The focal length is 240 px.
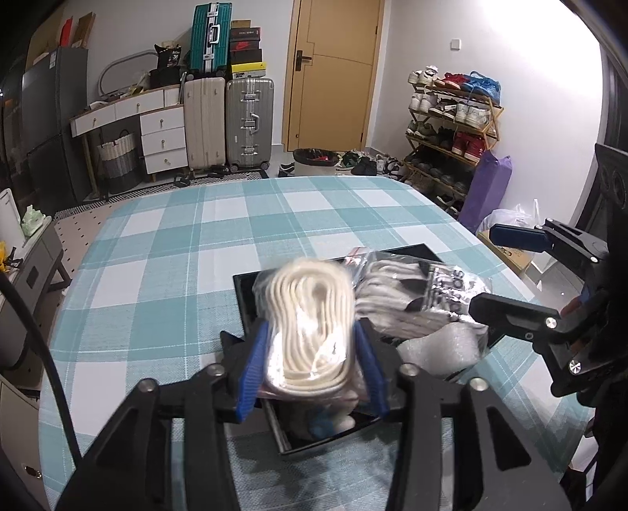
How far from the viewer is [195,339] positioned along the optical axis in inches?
7.68

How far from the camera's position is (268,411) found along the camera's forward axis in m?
0.10

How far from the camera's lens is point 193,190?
43.6cm

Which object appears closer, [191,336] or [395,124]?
[191,336]

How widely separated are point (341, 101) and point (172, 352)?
246.9cm

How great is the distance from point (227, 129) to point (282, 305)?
70.99 inches

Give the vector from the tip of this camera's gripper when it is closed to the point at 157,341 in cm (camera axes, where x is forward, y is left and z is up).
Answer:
(5.5, 14.6, -4.1)

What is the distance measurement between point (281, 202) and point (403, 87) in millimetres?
2166

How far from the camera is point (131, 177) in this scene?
1.43 meters

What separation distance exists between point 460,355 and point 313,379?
7.1 cm

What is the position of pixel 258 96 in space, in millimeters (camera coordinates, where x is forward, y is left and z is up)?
(1387, 377, 1169)

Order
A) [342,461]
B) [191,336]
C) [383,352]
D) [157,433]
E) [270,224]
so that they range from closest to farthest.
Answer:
[157,433], [383,352], [342,461], [191,336], [270,224]

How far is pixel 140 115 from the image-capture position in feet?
3.78

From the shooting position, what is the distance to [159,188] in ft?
4.90

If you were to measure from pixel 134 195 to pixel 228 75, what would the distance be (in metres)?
1.13

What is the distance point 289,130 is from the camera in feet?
6.71

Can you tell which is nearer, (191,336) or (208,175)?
(191,336)

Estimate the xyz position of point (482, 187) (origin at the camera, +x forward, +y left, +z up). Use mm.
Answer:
(1075, -967, 419)

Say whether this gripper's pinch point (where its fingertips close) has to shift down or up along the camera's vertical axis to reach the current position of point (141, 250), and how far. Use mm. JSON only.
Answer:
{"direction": "up", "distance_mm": 51}

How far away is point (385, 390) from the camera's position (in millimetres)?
66

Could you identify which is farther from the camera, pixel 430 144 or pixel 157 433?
pixel 430 144

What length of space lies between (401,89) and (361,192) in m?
2.05

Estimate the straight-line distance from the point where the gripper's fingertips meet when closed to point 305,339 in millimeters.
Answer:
29

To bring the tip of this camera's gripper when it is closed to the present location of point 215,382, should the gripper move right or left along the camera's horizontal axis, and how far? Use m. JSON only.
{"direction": "left", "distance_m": 0.031}

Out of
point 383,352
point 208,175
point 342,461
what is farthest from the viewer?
point 208,175

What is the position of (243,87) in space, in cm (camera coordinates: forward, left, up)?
(130.8, 47.6, 120.4)

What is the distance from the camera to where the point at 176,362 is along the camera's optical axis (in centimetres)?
17.3
